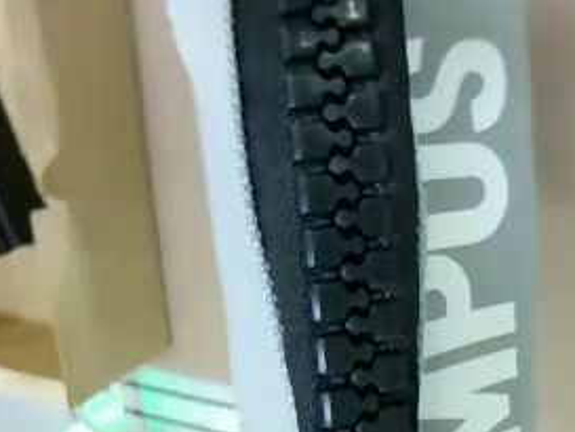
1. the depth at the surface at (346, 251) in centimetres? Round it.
10 cm
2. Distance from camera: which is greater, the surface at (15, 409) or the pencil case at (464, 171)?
the surface at (15, 409)
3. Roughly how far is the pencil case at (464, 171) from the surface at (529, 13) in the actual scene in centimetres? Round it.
19 cm
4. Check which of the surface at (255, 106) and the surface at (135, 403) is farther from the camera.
the surface at (135, 403)
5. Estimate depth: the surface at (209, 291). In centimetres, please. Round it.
42 cm
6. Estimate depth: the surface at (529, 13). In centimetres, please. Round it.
30 cm
